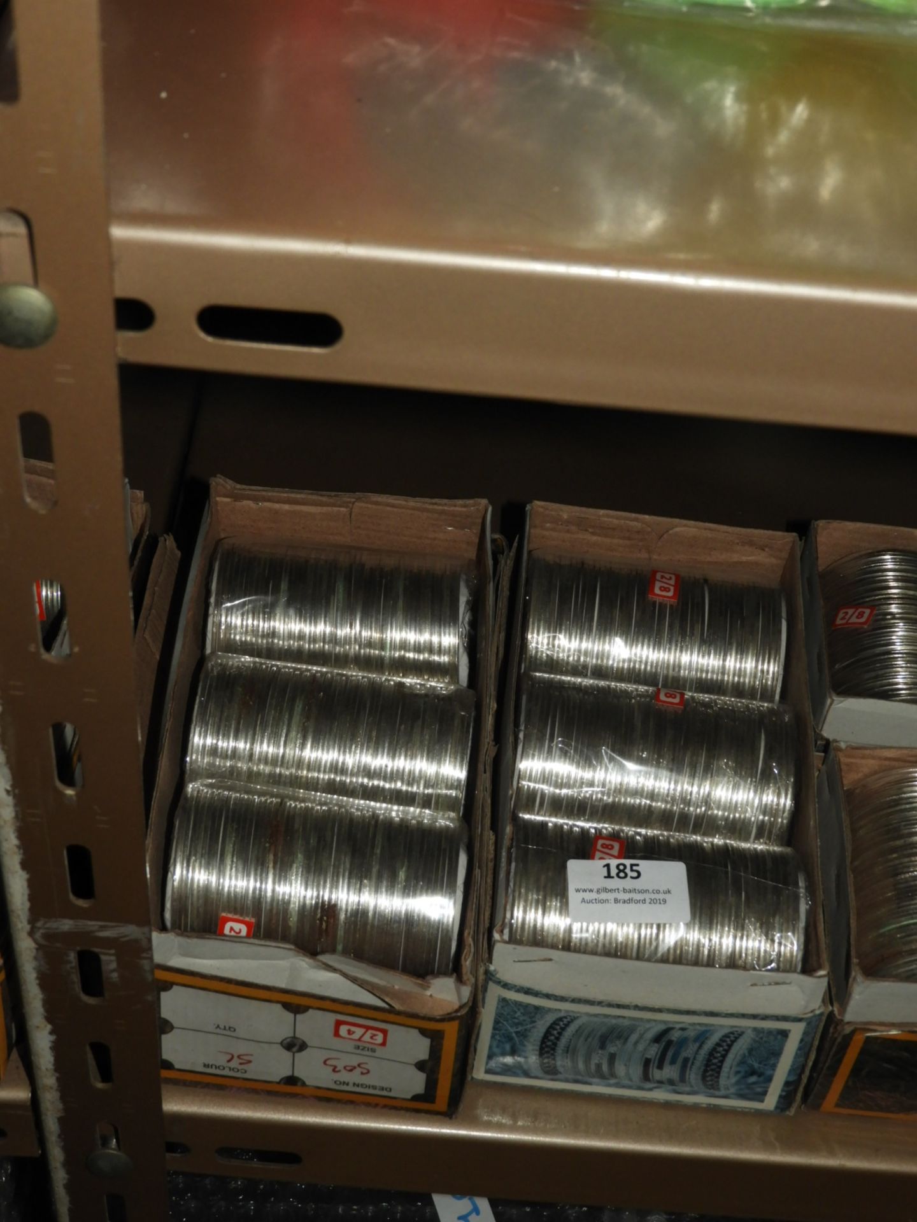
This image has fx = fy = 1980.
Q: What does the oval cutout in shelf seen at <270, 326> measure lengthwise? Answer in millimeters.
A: My estimate is 70 millimeters.
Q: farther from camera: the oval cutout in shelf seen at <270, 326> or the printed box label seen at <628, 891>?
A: The more distant is the printed box label.
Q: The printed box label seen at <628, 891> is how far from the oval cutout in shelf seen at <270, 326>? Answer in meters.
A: Roughly 0.358 meters in a straight line.
